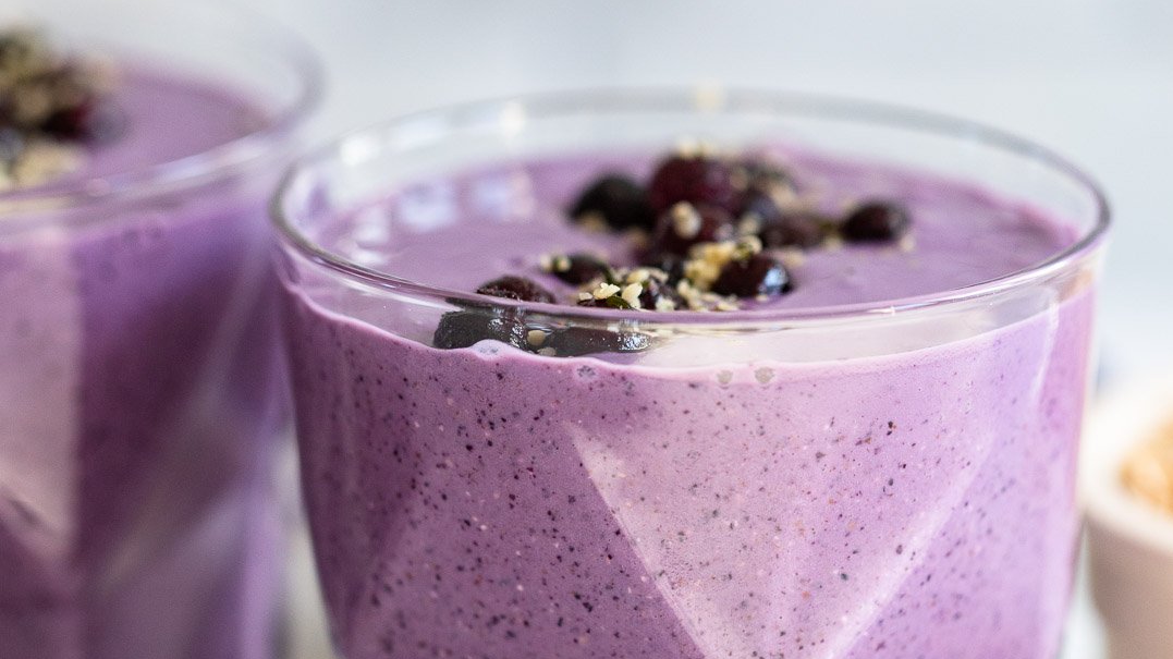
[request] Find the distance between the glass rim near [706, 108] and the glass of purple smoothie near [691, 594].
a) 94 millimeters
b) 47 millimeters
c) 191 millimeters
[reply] a
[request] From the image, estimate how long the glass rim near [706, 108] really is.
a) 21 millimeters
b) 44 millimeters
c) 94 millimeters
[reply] c
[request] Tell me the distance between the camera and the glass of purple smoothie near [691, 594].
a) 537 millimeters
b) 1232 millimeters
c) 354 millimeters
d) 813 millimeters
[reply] c
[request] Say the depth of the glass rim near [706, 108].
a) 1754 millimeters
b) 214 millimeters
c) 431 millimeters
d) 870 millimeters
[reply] c
